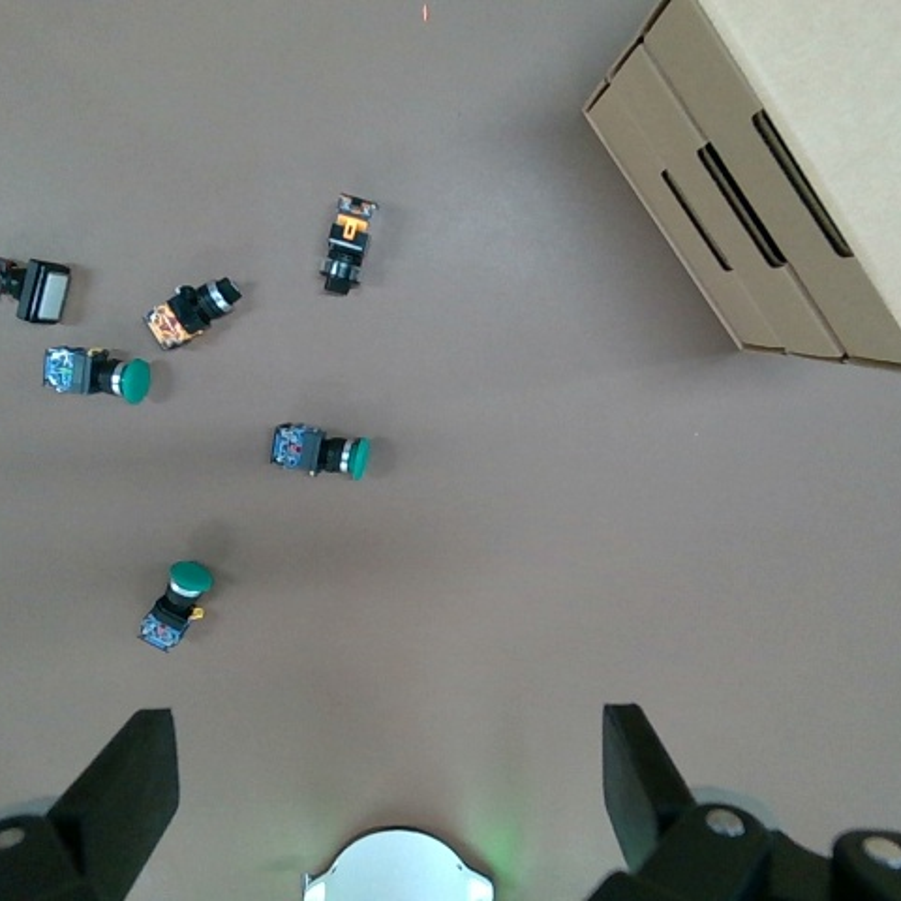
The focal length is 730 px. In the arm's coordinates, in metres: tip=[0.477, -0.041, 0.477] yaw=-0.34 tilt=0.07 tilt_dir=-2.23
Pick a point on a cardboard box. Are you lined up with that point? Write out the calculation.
Cardboard box: pixel (828, 158)
Spot straight below the gripper: (432, 420)
Gap right in the image ≈ 0.202 m
Gap up in the image ≈ 0.165 m
Image right, in the arm's axes = (cos(yaw), sin(yaw)) = (cos(-0.34), sin(-0.34)) = (0.943, -0.333)
Image up, in the arm's axes = (-sin(yaw), cos(yaw)) = (0.333, 0.943)
Move = gap right * image right + gap up * image up = 0.202 * (0.943, -0.333) + 0.165 * (0.333, 0.943) = (0.245, 0.088) m
Target = tip + move = (0.477, -0.041) + (0.245, 0.088) = (0.722, 0.047) m
Length of the move = sqrt(0.245^2 + 0.088^2) = 0.260 m
Lined up (within 0.02 m)? 0.260 >= 0.02, so no
